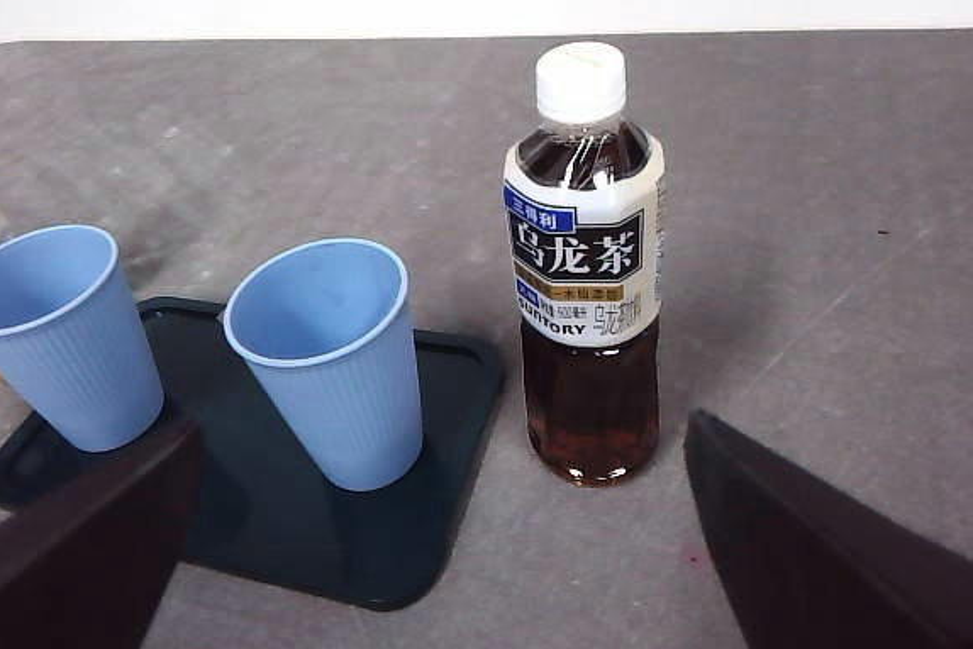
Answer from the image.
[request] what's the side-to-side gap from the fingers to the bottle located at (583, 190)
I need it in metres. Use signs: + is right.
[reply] +0.048
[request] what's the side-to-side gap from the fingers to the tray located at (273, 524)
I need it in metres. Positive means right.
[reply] -0.084
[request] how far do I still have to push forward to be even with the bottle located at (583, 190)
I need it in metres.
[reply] 0.152
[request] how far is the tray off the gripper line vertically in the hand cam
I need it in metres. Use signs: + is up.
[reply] -0.188
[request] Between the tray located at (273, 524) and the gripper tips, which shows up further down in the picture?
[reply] the tray located at (273, 524)
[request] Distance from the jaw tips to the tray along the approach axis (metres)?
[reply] 0.200
